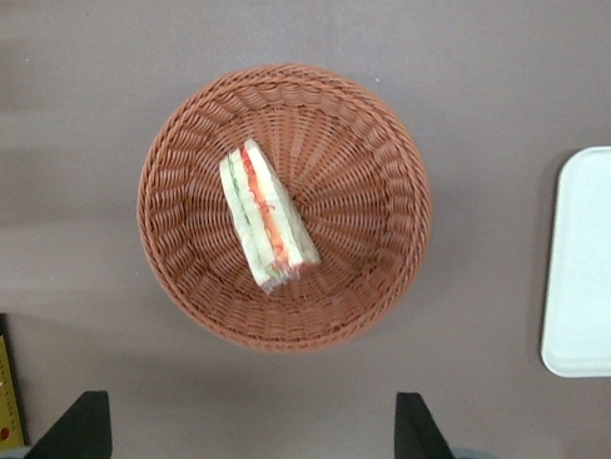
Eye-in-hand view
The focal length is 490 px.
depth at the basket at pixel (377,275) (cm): 52.1
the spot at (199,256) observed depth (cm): 54.1
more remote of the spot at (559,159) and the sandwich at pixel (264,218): spot at (559,159)
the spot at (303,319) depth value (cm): 53.9
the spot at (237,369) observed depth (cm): 58.8
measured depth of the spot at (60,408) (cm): 60.7
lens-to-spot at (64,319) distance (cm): 57.7
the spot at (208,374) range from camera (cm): 59.1
